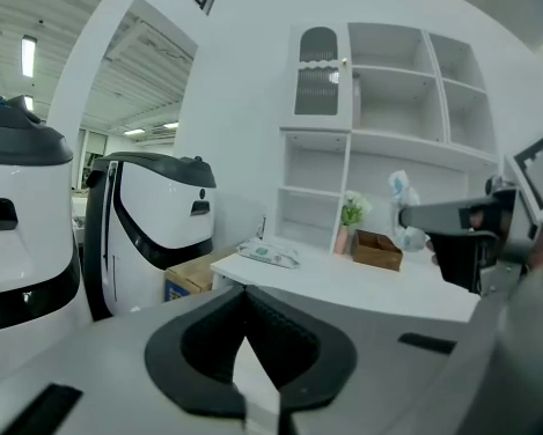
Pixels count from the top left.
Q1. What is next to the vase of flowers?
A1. A brown wooden box.

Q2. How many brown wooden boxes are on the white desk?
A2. There is one brown wooden box on the desk.

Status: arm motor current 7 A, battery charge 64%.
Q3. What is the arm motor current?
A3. The arm motor current is 7 A.

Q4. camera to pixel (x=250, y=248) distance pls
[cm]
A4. 53.1

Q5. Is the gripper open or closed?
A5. The gripper looks open, with a gap between its black fingers.

